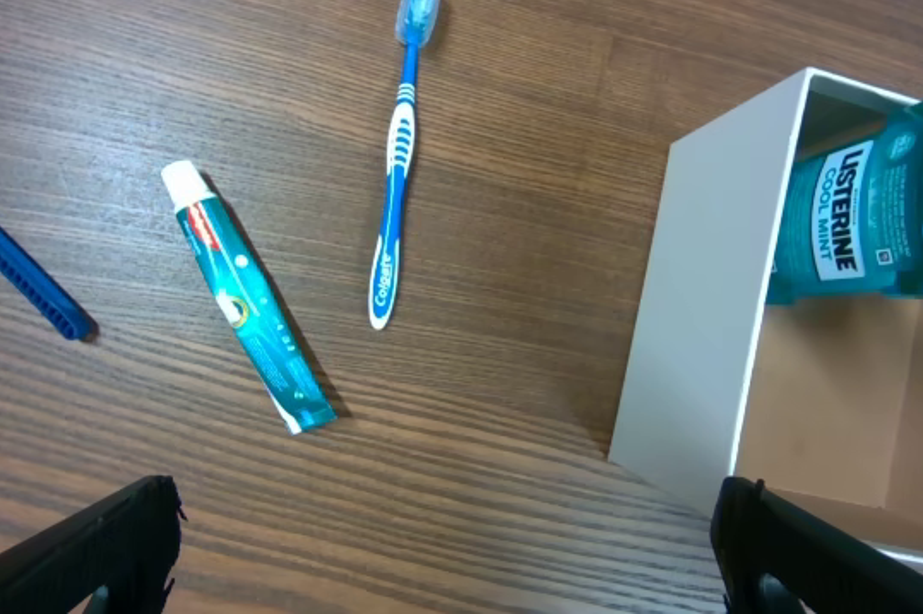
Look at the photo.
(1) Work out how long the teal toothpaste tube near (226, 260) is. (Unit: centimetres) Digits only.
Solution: 14.3
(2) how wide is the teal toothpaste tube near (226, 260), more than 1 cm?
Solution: Yes
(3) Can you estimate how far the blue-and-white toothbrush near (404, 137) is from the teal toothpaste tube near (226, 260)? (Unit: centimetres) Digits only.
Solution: 10.7
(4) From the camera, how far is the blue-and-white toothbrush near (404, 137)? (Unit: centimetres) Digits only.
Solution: 28.3
